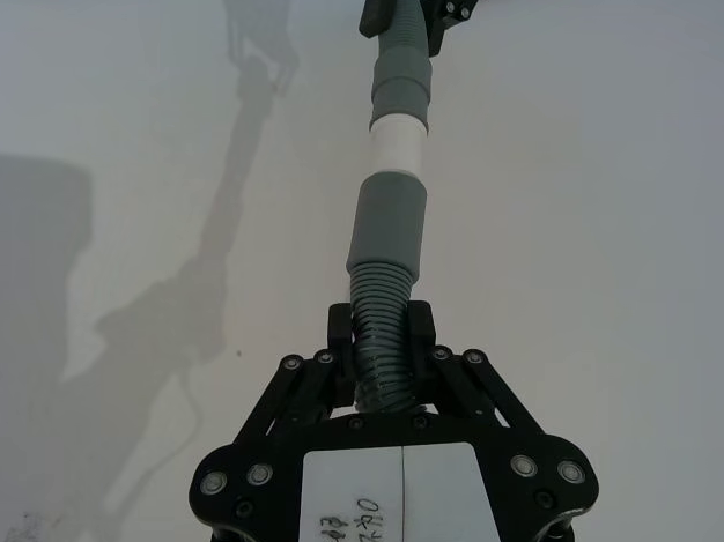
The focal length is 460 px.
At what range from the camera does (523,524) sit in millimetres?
97

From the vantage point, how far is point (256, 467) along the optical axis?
0.361ft

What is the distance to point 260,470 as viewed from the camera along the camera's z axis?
0.358 feet

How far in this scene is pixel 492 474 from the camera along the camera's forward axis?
0.350 ft

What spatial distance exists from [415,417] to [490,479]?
2.5 cm

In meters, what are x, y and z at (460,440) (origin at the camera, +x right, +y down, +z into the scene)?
(0.025, 0.044, 0.116)

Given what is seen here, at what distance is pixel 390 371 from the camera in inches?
6.04

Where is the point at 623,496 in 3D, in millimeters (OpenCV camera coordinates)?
(208, 179, 358)

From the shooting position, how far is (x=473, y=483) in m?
0.104

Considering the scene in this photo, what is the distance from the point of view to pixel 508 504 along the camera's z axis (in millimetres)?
101

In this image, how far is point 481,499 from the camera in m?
0.101

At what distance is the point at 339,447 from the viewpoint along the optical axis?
0.379 ft

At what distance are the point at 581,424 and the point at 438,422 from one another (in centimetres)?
31.1

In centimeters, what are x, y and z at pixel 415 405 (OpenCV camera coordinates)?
(1.8, 4.4, 15.0)
